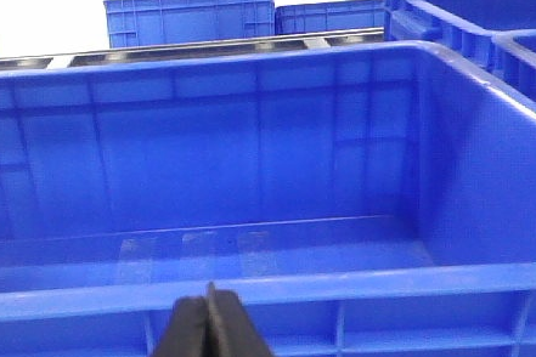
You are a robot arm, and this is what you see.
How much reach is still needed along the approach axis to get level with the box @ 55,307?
Roughly 0.083 m

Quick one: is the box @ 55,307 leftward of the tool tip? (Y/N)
Y

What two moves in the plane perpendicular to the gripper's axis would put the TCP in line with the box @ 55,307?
0.053 m left / 0.047 m down

